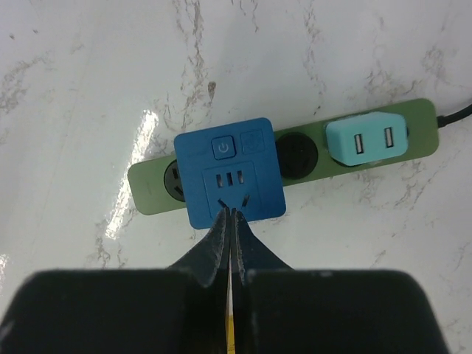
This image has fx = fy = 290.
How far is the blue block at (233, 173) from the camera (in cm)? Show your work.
Actual span ≈ 5.7 cm
Edges: (182, 184), (278, 165)
Span in pixels = √((278 - 182)² + (184 - 165)²) = 98 px
Distance from the camera = focal length × actual span / span in pixels = 290 × 5.7 / 98 = 16.9 cm
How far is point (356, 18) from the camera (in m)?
0.236
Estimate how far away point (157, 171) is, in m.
0.238
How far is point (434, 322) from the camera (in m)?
0.031
